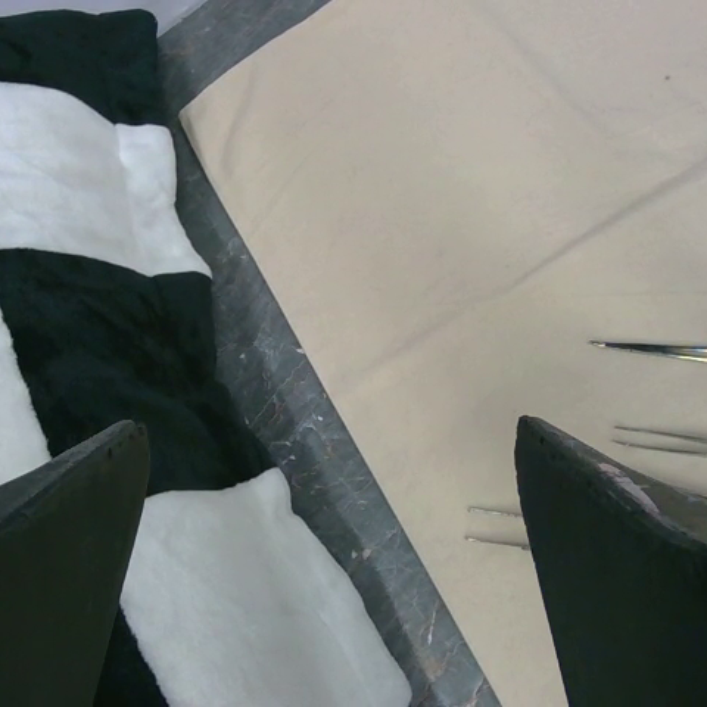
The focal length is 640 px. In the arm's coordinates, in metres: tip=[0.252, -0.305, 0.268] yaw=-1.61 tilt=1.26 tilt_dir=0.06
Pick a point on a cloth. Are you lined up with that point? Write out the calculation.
Cloth: at (523, 177)
Spot straight below the gripper: (459, 528)
Gap right in the image ≈ 0.061 m
Gap up in the image ≈ 0.225 m
Image right, in the arm's axes = (cos(yaw), sin(yaw)) = (cos(-1.61), sin(-1.61)) = (-0.039, -0.999)
Image up, in the arm's axes = (-sin(yaw), cos(yaw)) = (0.999, -0.039)
Move = gap right · image right + gap up · image up = 0.061 · (-0.039, -0.999) + 0.225 · (0.999, -0.039) = (0.222, -0.070) m
Goal = tip + move = (0.252, -0.305) + (0.222, -0.070) = (0.474, -0.375) m
Length of the move = √(0.222² + (-0.070)²) = 0.233 m
Lined up (within 0.02 m)? 0.233 ≥ 0.02, so no
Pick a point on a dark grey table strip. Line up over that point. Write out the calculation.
Dark grey table strip: at (268, 376)
Spot straight below the gripper: (459, 528)
Gap right in the image ≈ -0.123 m
Gap up in the image ≈ 0.108 m
Image right, in the arm's axes = (cos(yaw), sin(yaw)) = (cos(-1.61), sin(-1.61)) = (-0.039, -0.999)
Image up, in the arm's axes = (-sin(yaw), cos(yaw)) = (0.999, -0.039)
Move = gap right · image right + gap up · image up = -0.123 · (-0.039, -0.999) + 0.108 · (0.999, -0.039) = (0.113, 0.119) m
Goal = tip + move = (0.252, -0.305) + (0.113, 0.119) = (0.365, -0.186) m
Length of the move = √(0.113² + 0.119²) = 0.164 m
Already lined up (within 0.02 m)? 0.164 ≥ 0.02, so no
